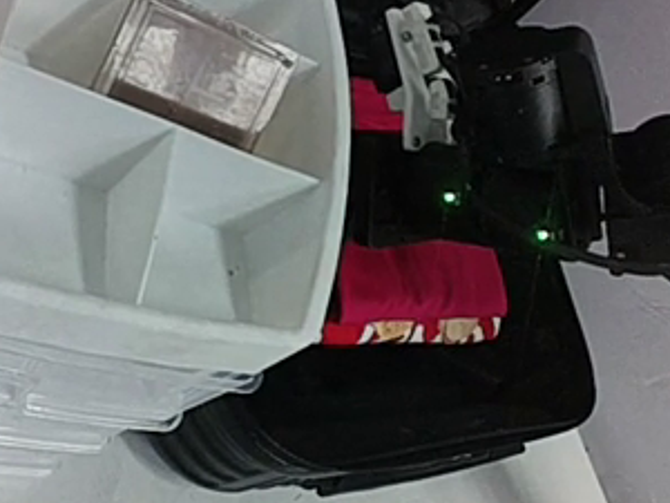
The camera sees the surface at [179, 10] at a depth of 24.5 cm.
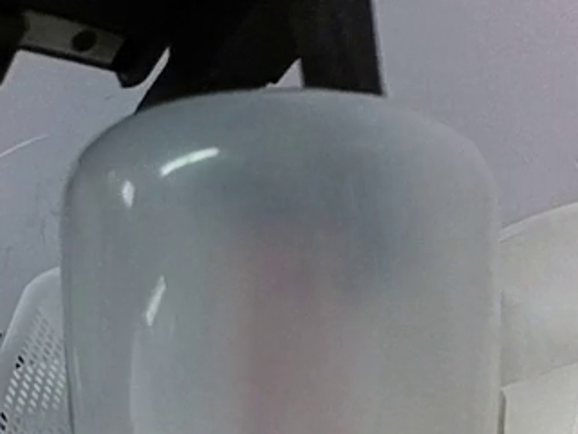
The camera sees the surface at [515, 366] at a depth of 27.5 cm.
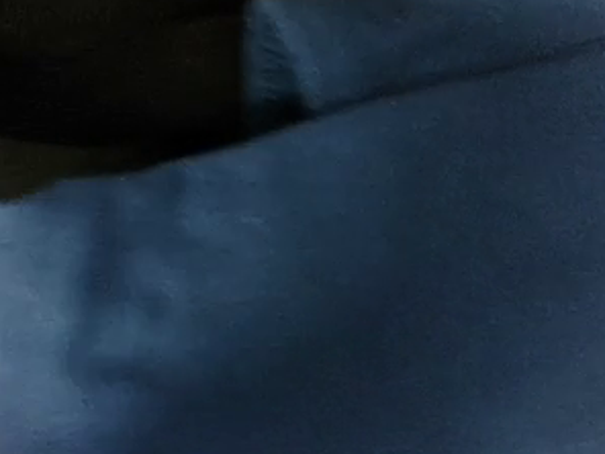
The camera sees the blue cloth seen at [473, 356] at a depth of 10.6 cm.
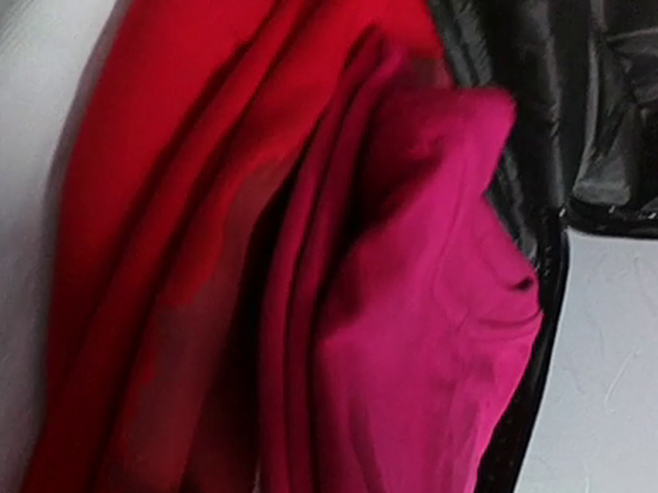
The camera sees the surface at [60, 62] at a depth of 6.8 cm.
